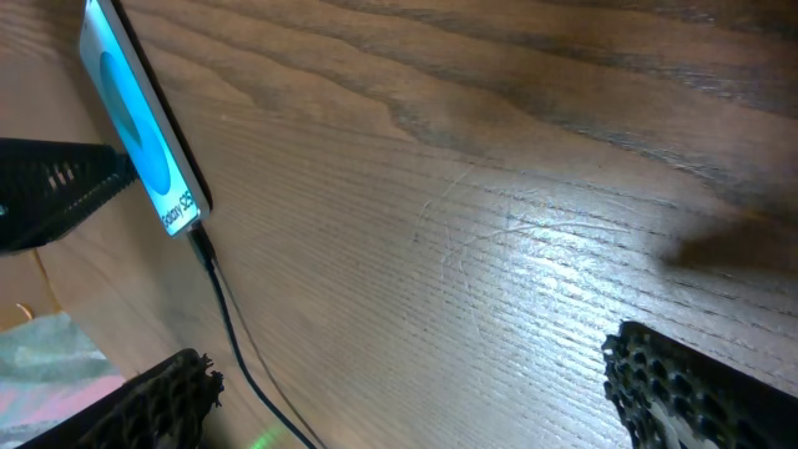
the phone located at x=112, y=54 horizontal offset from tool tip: 16.9 centimetres to the left
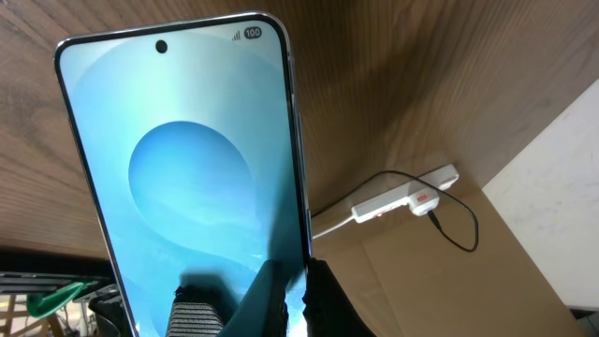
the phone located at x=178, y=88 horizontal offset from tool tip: 3.1 centimetres to the left
